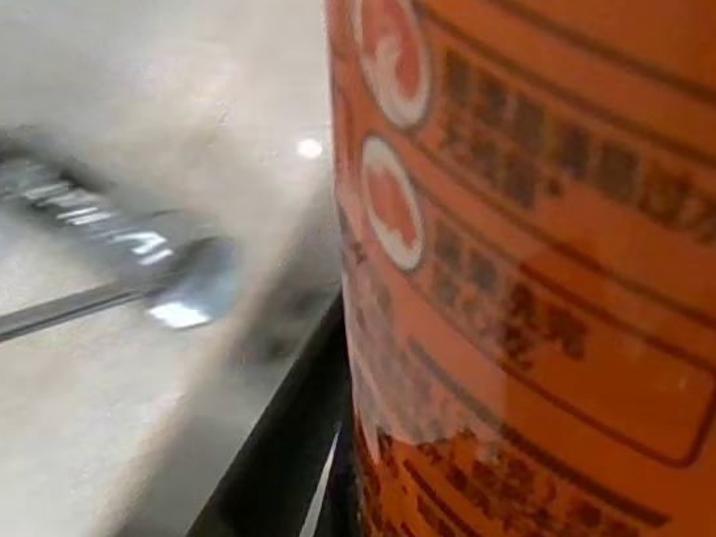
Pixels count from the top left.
**Question:** At what distance from the camera does point (231,370) appear?
**Answer:** Roughly 46.1 centimetres.

**Question:** Could you work out the distance between point (231,370) and point (289,334)?
**Answer:** Roughly 3.8 centimetres.

**Question:** does point (16,192) sit closer to the lens than point (103,429) does
True or false?
**Answer:** True.

**Question:** How far off is point (37,288) from whoever took this picture?
**Answer:** Roughly 48.9 centimetres.

**Question:** Please tell me the depth of point (135,171) as seen from the camera.
**Answer:** Roughly 50.3 centimetres.

